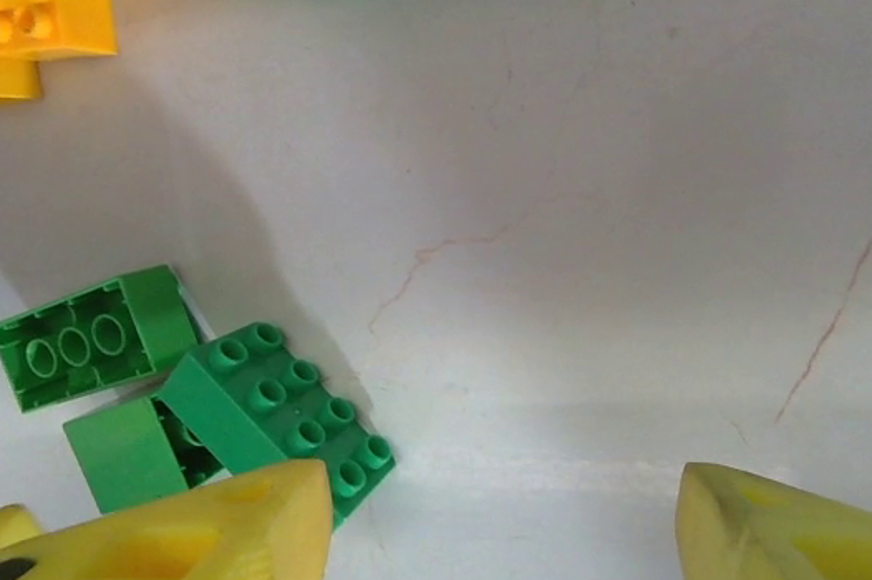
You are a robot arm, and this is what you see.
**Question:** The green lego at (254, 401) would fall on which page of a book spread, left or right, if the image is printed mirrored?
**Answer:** right

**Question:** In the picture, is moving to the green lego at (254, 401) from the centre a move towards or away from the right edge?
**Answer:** away from

